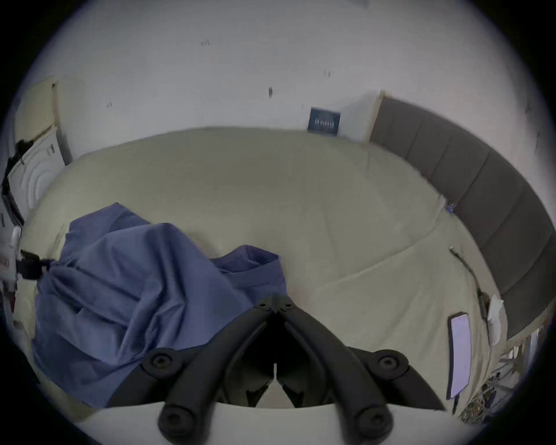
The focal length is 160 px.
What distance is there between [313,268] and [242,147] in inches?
14.00

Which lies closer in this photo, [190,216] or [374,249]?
[374,249]

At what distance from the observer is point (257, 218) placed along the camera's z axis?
24.1 cm

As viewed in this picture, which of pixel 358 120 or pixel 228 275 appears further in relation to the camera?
pixel 358 120

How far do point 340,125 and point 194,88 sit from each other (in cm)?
78.8

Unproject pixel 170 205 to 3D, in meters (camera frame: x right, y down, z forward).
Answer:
(-0.187, -0.030, 0.248)

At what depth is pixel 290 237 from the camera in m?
0.22

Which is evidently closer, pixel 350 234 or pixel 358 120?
pixel 350 234

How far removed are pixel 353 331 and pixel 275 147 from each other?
1.379ft

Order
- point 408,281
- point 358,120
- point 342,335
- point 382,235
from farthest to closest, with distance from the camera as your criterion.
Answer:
1. point 358,120
2. point 382,235
3. point 408,281
4. point 342,335

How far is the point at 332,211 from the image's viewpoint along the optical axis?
0.844 ft

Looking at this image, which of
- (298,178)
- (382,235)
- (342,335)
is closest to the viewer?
(342,335)

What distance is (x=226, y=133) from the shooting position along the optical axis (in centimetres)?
48.3

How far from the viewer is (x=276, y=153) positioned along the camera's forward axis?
38.0cm

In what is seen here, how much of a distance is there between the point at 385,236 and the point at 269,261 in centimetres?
18.7

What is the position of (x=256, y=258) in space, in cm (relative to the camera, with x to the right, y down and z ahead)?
(-2.6, 4.2, 19.2)

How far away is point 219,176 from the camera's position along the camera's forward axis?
307mm

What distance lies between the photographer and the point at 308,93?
25.42 inches

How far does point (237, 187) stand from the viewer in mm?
287

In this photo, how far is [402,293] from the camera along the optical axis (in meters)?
0.17

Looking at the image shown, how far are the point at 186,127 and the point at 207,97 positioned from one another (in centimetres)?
20.5

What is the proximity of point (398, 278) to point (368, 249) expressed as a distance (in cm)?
6.4

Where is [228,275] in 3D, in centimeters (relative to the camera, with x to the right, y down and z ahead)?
(-5.1, 5.4, 16.1)
